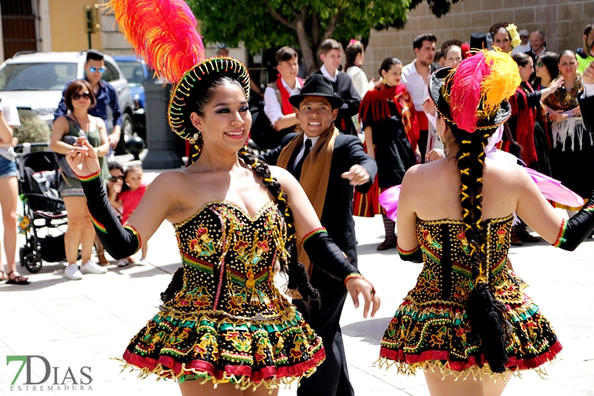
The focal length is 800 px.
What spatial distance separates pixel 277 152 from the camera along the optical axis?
5.04m

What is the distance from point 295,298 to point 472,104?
1.24 metres

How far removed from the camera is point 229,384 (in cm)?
304

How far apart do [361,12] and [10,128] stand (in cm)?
1184

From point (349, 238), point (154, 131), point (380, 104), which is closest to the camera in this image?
point (349, 238)

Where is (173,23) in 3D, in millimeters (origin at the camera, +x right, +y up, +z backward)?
(-557, 786, -3609)

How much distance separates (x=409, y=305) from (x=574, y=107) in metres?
6.91

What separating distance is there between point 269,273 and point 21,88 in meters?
14.0

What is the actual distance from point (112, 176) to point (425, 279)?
5776 millimetres

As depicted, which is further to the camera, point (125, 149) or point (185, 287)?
point (125, 149)

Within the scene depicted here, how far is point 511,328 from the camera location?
331 centimetres

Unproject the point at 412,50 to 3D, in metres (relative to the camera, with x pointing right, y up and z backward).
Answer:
(3.42, 4.36, -23.77)

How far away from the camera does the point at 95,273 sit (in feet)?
27.1

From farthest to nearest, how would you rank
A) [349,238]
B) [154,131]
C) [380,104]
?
1. [154,131]
2. [380,104]
3. [349,238]

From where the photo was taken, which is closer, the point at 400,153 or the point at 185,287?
the point at 185,287

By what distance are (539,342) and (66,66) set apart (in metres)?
14.7

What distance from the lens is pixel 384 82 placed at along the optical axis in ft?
29.2

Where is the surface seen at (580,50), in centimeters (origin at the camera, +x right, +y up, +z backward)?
(179, 93, -507)

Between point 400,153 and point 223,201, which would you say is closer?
point 223,201

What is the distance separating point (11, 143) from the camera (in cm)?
770

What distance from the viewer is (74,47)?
96.3ft

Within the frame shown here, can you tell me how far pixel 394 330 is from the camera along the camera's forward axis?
11.5ft

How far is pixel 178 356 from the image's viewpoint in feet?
9.78
